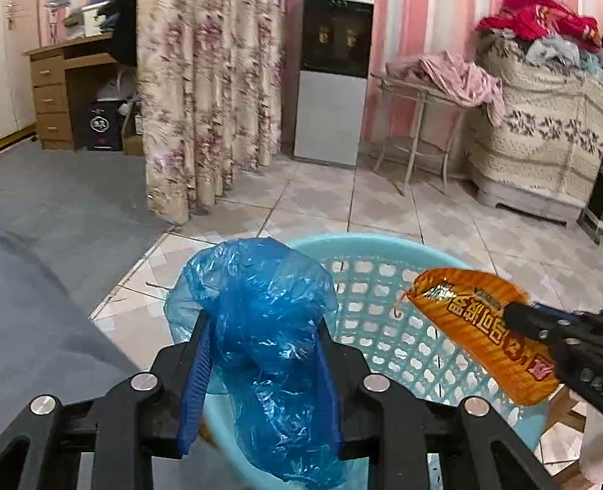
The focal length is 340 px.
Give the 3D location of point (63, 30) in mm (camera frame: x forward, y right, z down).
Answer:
(1659, -1688, -1589)

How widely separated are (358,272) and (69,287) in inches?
37.07

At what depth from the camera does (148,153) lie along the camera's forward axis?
0.969m

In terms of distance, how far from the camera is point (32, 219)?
3.691 feet

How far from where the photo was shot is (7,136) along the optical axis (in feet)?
6.053

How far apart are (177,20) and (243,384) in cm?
97.9

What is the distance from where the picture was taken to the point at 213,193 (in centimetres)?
123.4

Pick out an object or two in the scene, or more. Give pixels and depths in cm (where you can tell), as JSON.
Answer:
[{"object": "orange snack wrapper", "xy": [478, 326], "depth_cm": 20.0}, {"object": "light blue mesh basket", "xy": [374, 271]}, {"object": "crumpled blue plastic bag", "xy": [269, 326], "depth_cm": 11.3}]

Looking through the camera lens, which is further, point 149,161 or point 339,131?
point 339,131

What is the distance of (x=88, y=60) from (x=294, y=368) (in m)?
2.094

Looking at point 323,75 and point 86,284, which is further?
point 323,75

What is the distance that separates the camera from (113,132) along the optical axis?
1.739 meters

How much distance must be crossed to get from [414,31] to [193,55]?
137.7cm

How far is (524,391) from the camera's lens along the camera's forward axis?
16.4 cm

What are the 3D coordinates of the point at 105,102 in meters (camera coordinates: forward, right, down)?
(1.698, -1.174, -0.881)

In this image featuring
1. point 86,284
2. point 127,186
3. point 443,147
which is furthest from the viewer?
point 443,147

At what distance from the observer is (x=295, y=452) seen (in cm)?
9.7

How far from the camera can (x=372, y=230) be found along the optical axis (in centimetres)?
130.9
